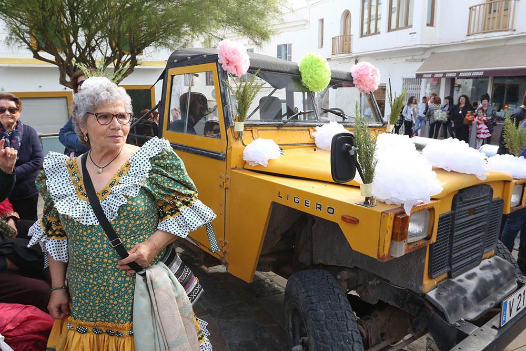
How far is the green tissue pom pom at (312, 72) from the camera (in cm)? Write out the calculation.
Opposite edges: (315, 53), (315, 92)
True size ≈ 34.4 cm
Size in pixels = 92 - 53 = 39 px
Focal length ≈ 410 px
Depth = focal length · true size / size in pixels = 410 · 34.4 / 39 = 361.6 cm
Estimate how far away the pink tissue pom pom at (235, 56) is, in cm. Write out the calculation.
Opposite edges: (234, 41), (234, 76)
True size ≈ 27.1 cm
Size in pixels = 76 - 41 = 35 px
Depth = focal length · true size / size in pixels = 410 · 27.1 / 35 = 317.5 cm
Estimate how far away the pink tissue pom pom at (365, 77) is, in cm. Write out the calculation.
Opposite edges: (366, 61), (366, 94)
True size ≈ 31.1 cm
Size in pixels = 94 - 61 = 33 px
Depth = focal length · true size / size in pixels = 410 · 31.1 / 33 = 386.4 cm
